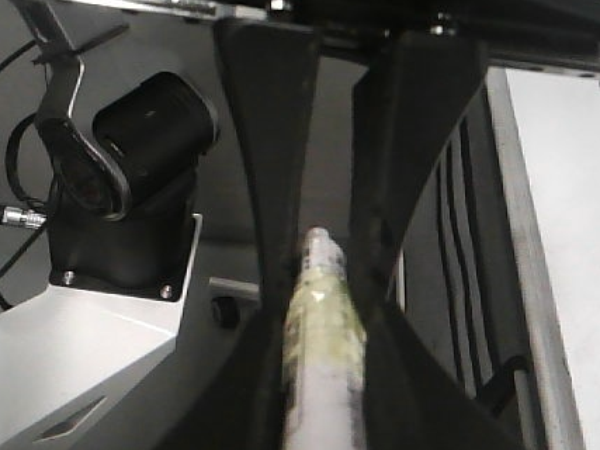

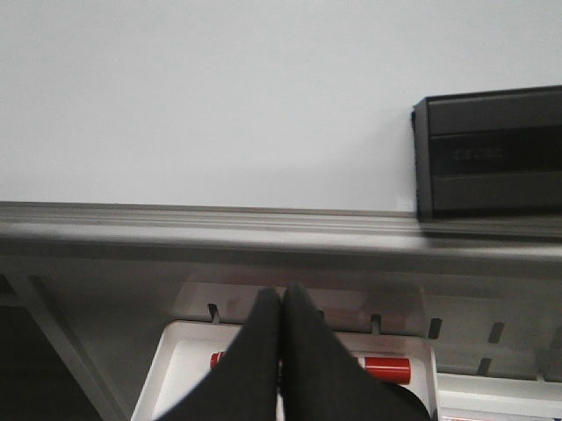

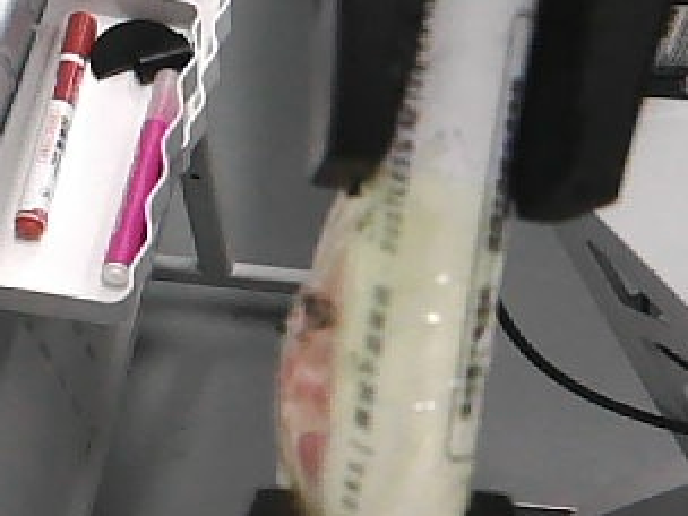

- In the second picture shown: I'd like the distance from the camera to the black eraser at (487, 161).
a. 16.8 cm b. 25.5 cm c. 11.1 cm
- a
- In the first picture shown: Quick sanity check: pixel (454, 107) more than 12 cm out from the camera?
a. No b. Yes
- b
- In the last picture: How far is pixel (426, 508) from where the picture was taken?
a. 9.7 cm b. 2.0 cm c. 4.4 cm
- a
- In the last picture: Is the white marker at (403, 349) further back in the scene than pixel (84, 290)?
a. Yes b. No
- b
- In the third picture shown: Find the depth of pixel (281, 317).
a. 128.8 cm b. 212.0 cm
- a
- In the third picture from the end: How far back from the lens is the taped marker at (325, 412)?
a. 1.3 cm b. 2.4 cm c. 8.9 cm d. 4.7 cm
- c
